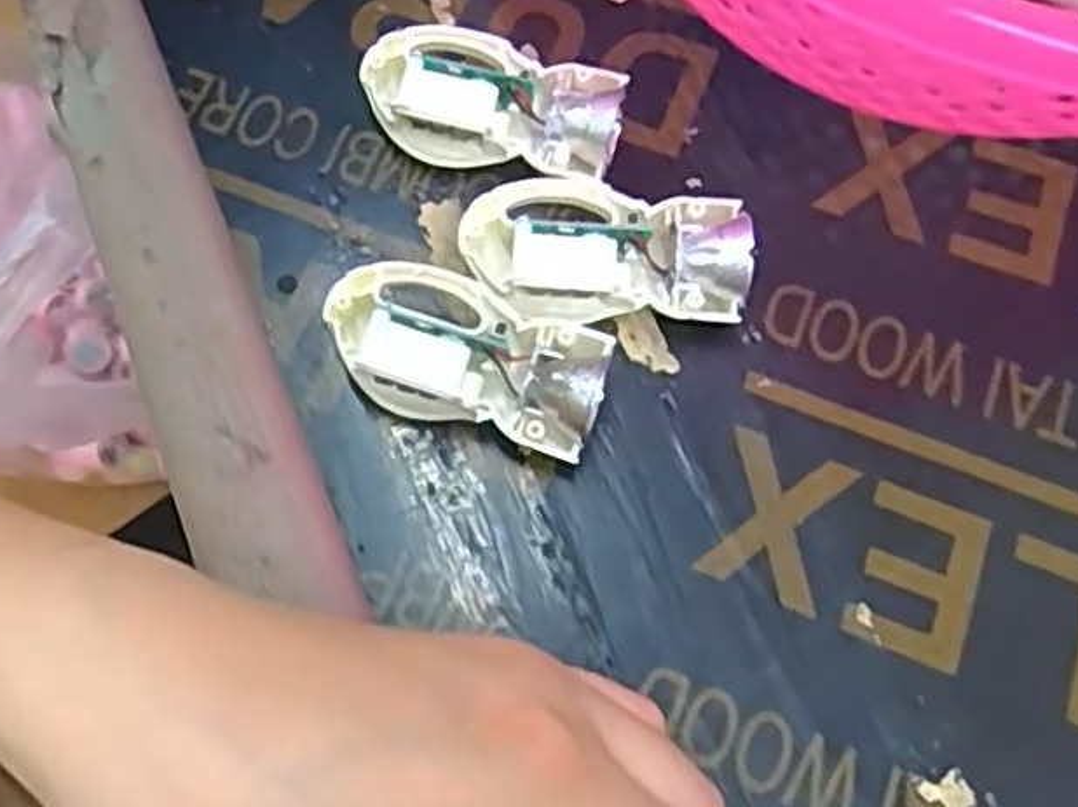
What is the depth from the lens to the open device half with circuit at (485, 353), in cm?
24.4
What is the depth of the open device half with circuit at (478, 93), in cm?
26.8
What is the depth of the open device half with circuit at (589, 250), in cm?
25.1
